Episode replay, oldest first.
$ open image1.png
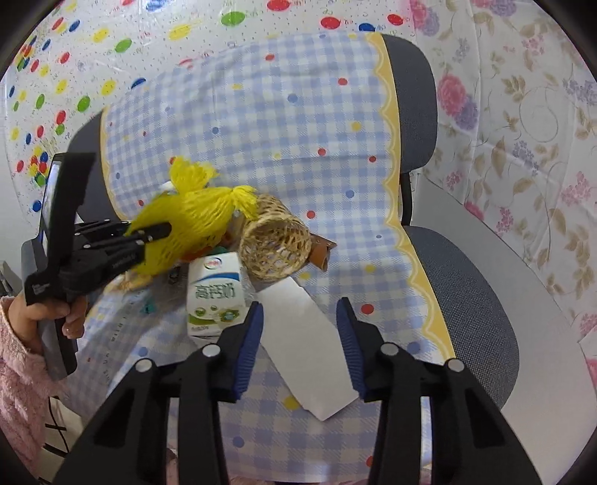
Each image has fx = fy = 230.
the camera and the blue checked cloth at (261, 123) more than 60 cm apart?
no

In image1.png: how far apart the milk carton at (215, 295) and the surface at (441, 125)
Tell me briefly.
63.5 cm

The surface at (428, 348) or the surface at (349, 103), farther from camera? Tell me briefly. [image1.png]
The surface at (349, 103), I'd say.

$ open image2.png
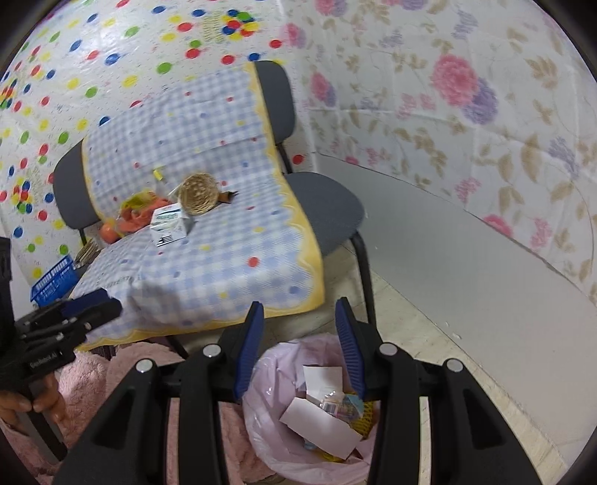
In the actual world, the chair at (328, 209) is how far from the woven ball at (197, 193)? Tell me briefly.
Somewhere around 28.9 cm.

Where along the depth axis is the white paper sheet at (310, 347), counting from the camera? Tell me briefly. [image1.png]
It's 21.8 cm away.

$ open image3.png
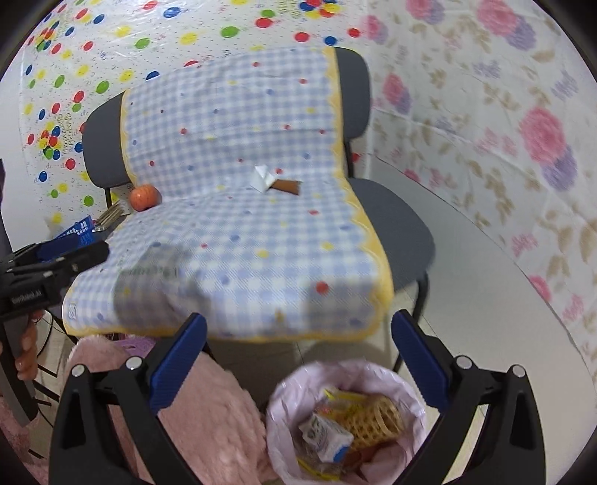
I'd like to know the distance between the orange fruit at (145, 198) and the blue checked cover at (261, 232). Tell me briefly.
I'd say 37.1 cm.

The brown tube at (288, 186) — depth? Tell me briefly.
47.6 cm, roughly.

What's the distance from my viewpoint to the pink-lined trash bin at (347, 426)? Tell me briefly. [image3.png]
Close to 32.9 cm.

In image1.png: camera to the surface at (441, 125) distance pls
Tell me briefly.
The surface at (441, 125) sits about 44.5 cm away.

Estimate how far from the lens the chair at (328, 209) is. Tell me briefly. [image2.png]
About 36.2 cm from the camera.

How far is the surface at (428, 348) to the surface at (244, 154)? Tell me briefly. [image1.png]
I'd say 36.3 cm.

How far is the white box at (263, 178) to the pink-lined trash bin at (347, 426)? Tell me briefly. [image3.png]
About 53.8 cm, straight-line.

